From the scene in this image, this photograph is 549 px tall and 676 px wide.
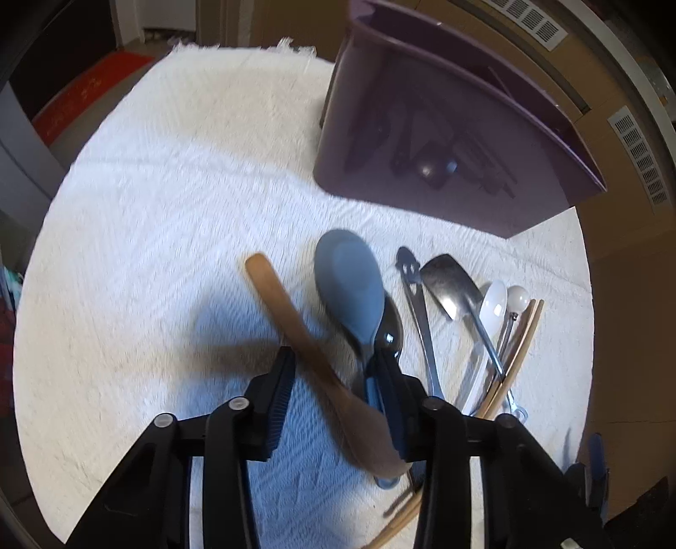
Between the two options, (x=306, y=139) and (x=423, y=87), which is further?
(x=306, y=139)

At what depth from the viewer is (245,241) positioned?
13.5cm

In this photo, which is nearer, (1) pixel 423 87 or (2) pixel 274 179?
(1) pixel 423 87

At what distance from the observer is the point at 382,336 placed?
0.443 feet

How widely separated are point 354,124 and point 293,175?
0.063 m

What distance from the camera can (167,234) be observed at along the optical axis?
12.5cm

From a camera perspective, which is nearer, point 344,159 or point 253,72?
point 344,159

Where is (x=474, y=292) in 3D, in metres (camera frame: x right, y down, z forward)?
(0.091, 0.004, 0.155)

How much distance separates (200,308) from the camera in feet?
0.399

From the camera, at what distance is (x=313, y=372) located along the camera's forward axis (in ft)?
0.421

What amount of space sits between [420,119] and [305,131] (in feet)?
0.336

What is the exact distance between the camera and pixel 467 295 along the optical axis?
154 mm

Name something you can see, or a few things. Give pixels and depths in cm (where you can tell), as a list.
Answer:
- white spoon [492, 304]: 15.9 cm
- grey-blue spoon [350, 287]: 12.6 cm
- black spoon [390, 330]: 13.8 cm
- wooden spoon [312, 354]: 12.8 cm
- red mat [88, 85]
- purple utensil bin [456, 139]: 9.6 cm

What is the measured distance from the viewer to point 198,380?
113 millimetres

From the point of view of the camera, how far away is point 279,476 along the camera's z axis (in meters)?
0.110

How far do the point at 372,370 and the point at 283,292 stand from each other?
0.060 metres

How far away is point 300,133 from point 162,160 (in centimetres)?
10.0

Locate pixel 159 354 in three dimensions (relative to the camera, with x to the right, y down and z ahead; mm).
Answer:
(-93, 35, 110)
